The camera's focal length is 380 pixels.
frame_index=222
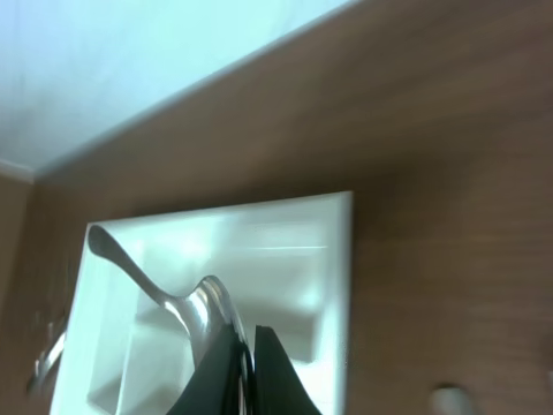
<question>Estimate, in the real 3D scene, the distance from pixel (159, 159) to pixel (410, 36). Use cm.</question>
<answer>36.4</answer>
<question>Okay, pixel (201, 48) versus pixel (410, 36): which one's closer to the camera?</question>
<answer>pixel (410, 36)</answer>
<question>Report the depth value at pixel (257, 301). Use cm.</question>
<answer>34.8</answer>
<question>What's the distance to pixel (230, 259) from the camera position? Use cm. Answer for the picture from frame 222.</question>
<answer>38.4</answer>
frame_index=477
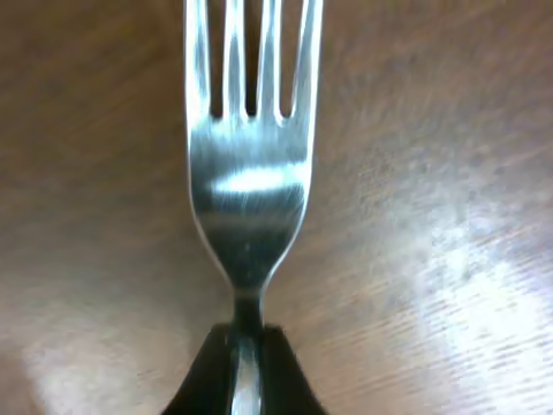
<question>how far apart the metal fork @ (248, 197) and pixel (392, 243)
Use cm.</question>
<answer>4.1</answer>
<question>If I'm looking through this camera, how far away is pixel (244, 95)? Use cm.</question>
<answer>8.1</answer>
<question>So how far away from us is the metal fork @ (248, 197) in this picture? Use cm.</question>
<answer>8.6</answer>
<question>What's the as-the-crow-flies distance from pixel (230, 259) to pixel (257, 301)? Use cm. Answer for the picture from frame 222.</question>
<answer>5.7</answer>
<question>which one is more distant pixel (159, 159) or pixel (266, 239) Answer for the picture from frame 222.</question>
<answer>pixel (159, 159)</answer>
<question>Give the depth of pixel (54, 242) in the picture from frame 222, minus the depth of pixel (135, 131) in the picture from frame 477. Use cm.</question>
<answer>65.3</answer>
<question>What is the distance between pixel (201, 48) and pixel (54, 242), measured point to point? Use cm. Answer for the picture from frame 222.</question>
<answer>53.9</answer>
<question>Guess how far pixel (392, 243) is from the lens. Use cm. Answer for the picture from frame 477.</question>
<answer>10.0</answer>
